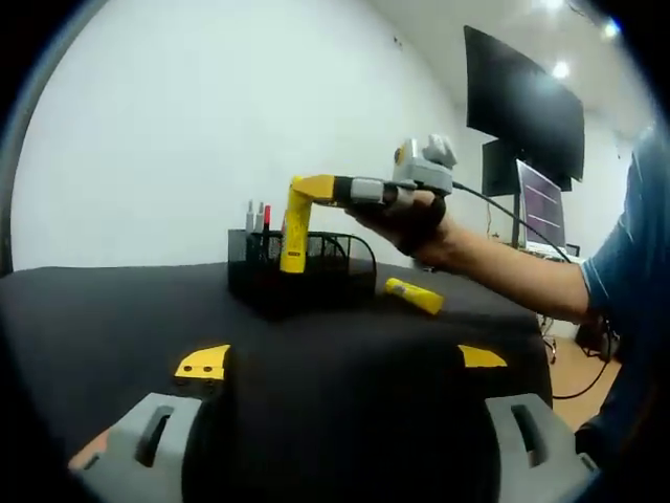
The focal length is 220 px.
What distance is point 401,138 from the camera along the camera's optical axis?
1.079m

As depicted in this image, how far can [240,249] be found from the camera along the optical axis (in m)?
0.289

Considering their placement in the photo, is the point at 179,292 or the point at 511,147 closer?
the point at 179,292

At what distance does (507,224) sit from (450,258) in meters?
2.192

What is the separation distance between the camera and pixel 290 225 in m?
0.240

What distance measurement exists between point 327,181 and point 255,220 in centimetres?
12.6

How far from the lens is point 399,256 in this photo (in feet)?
4.085

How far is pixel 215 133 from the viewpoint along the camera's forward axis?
1.548ft

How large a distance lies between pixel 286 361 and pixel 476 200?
2.398 metres

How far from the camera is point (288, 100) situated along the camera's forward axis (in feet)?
1.992

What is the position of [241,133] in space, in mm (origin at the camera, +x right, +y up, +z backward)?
(-284, 338, -528)

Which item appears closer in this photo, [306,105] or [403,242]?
[403,242]

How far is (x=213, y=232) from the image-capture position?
20.69 inches

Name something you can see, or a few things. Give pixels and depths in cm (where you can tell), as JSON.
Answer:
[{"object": "black table", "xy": [126, 314]}, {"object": "glue stick", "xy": [292, 236], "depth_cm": 24.2}, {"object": "black mesh holder", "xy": [325, 283]}]

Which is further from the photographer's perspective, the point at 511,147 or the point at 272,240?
the point at 511,147

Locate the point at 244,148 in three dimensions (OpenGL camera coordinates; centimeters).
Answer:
(-27.4, 29.6, -54.6)

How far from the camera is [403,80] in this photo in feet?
3.444

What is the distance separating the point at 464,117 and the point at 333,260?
226.8 centimetres
